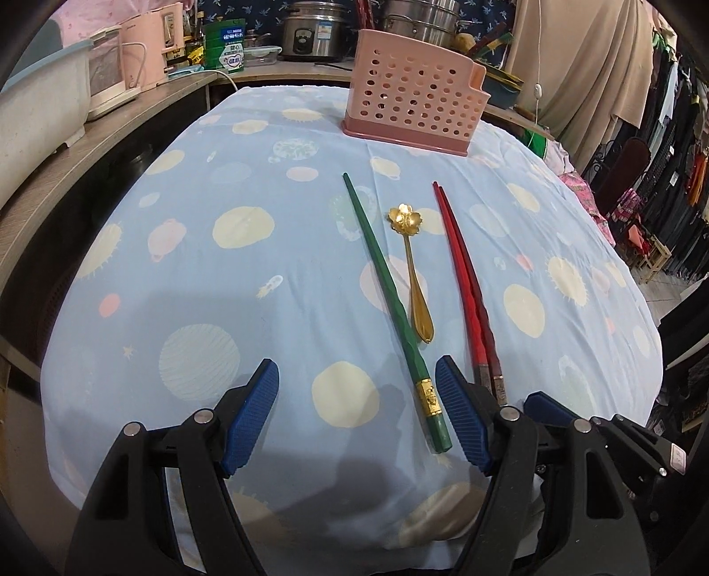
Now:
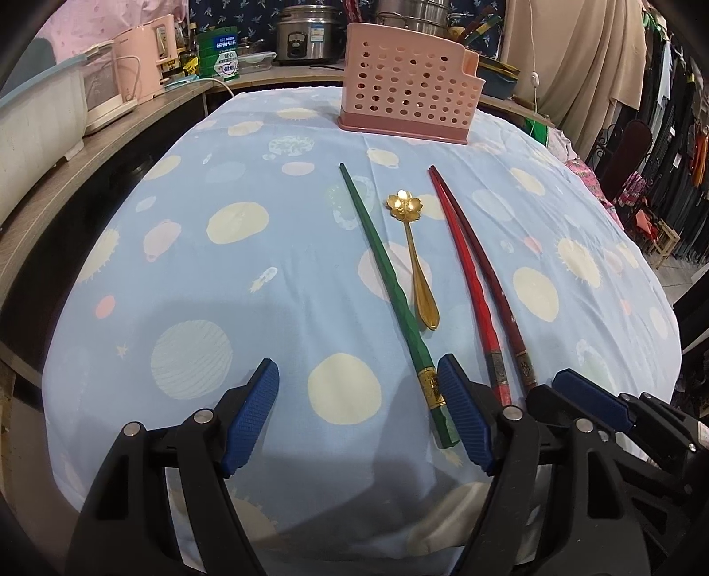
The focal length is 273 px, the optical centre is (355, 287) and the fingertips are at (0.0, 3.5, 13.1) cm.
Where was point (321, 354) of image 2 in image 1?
[324, 361]
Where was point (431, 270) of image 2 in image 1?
[427, 285]
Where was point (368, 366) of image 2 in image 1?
[367, 375]
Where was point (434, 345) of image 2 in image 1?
[429, 356]
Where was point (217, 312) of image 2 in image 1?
[224, 317]
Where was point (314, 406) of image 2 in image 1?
[317, 410]
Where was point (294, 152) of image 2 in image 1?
[298, 156]
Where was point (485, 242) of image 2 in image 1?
[479, 258]
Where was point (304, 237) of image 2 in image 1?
[309, 247]
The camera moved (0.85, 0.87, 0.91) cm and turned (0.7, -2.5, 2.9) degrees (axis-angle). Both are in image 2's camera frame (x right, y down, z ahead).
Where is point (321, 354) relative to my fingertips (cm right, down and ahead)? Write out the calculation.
In image 1: (324, 361)
Lens distortion: small
Corrected for the turn = (324, 361) rotated by (-0.7, 2.5, -2.9) degrees = (340, 365)
Disparity in x = 340 - 321 = 19 px
Pixels from centre = 340 - 355 = -15 px
Depth = (focal length × move right - pixels from centre × move ahead) / disparity = (273 × 0.85 - (-15) × 0.91) / 19 = (232.05 - (-13.65)) / 19 = 245.7 / 19 = 12.9 cm
Right of the camera ≈ -1.7 cm
Down from the camera ≈ 3.3 cm
From the fingertips = (right, down, depth) - fingertips = (-1.7, 3.3, 12.9) - (0.0, 3.5, 13.1) = (-1.7, -0.2, -0.2) cm
Between the fingers? yes
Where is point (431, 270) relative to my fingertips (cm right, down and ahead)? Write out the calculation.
In image 1: (427, 285)
Lens distortion: small
Corrected for the turn = (427, 285) rotated by (-0.7, 2.5, -2.9) degrees = (440, 284)
Disparity in y = 284 - 270 = 14 px
Pixels from centre = 284 - 287 = -3 px
Depth = (focal length × move down - pixels from centre × move ahead) / disparity = (273 × 0.87 - (-3) × 0.91) / 14 = (237.51 - (-2.73)) / 14 = 240.24 / 14 = 17.2 cm
Right of the camera = (x - centre x) × depth / focal length = (431 - 355) × 17.2 / 273 = 4.8 cm
Down from the camera = (y - centre y) × depth / focal length = (270 - 287) × 17.2 / 273 = -1.1 cm
From the fingertips = (right, down, depth) - fingertips = (4.8, -1.1, 17.2) - (0.0, 3.5, 13.1) = (4.8, -4.6, 4.1) cm
Between the fingers? no
